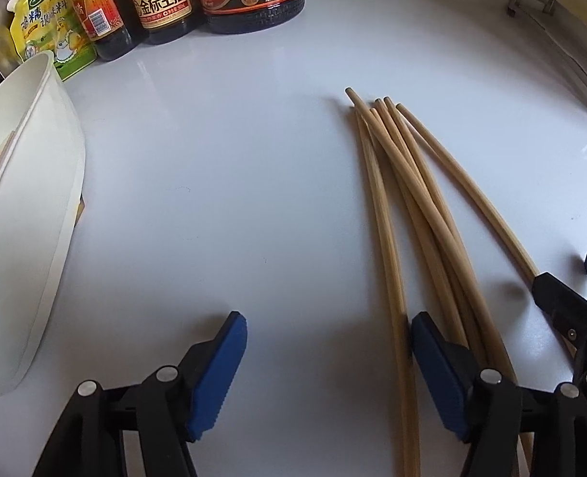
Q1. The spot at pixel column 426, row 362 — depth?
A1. About 9.2 cm.

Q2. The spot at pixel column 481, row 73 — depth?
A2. About 17.6 cm.

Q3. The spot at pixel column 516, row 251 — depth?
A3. About 12.0 cm.

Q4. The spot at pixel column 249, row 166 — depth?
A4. About 15.7 cm.

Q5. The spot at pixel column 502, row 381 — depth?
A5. About 6.1 cm.

